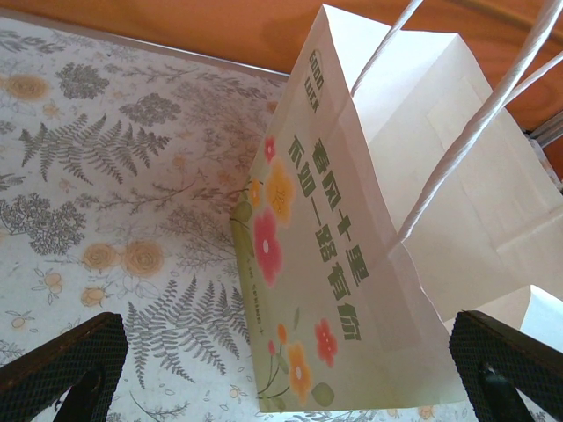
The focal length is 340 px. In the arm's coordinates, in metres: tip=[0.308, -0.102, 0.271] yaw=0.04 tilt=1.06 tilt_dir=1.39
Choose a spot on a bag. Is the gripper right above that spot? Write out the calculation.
Bag: pixel (348, 302)
Spot straight below the gripper: (180, 392)
Offset right in the image ≈ 0.061 m
Offset up in the image ≈ 0.033 m
Image right, in the arm's axes = (cos(yaw), sin(yaw)) = (cos(0.04), sin(0.04)) = (0.999, 0.040)
Image up, in the arm's axes = (-sin(yaw), cos(yaw)) = (-0.040, 0.999)
Move = offset right * image right + offset up * image up = 0.061 * (0.999, 0.040) + 0.033 * (-0.040, 0.999) = (0.060, 0.035) m
Target = tip + move = (0.308, -0.102) + (0.060, 0.035) = (0.368, -0.067) m
Length of the move = sqrt(0.060^2 + 0.035^2) = 0.069 m
Lined up (within 0.02 m)? 0.069 >= 0.02, so no
